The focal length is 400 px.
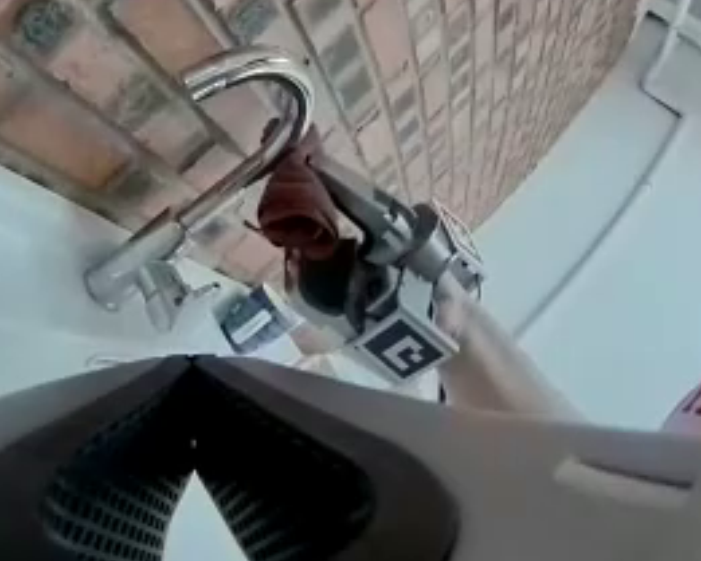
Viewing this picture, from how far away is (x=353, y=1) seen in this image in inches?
13.60

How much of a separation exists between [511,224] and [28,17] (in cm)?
167.3

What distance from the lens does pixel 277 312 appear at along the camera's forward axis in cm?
57.3

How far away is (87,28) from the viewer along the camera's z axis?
0.19m

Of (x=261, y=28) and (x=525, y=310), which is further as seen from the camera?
(x=525, y=310)

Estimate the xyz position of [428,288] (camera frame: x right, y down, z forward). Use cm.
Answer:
(5.9, 0.7, 33.1)

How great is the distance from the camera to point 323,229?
0.996ft

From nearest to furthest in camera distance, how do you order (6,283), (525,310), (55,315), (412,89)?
1. (6,283)
2. (55,315)
3. (412,89)
4. (525,310)

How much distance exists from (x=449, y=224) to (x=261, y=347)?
333 mm

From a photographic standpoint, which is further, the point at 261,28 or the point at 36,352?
the point at 261,28

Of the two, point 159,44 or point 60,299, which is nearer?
point 159,44

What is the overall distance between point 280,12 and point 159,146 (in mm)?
165

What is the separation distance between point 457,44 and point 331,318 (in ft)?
1.48

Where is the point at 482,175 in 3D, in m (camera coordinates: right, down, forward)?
(0.368, -0.269, 1.143)

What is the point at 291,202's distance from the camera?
29.1 centimetres

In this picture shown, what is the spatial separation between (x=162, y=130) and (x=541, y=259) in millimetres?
1580

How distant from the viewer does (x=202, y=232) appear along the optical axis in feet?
1.56

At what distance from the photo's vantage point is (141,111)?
277 millimetres

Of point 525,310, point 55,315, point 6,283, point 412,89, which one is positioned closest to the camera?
point 6,283

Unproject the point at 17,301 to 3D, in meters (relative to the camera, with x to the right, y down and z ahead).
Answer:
(-0.240, 0.031, 0.239)

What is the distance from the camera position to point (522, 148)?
4.169 ft

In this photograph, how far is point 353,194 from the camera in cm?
33.0

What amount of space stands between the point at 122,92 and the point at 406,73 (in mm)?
383
